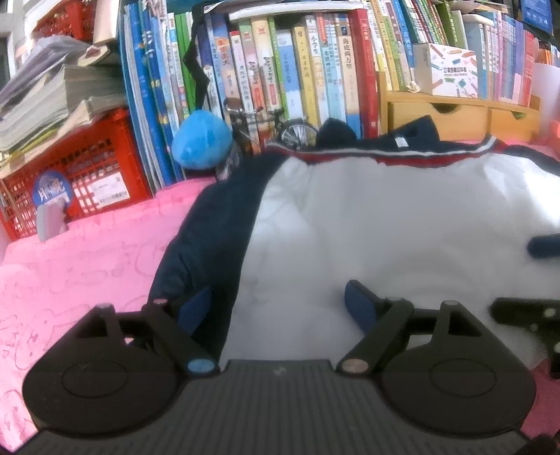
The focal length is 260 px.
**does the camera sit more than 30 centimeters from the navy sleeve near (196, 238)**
no

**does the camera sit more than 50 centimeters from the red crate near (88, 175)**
no

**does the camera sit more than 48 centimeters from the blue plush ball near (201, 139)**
no

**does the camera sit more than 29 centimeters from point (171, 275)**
no

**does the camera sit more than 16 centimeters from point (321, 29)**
yes

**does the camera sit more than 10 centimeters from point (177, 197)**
yes

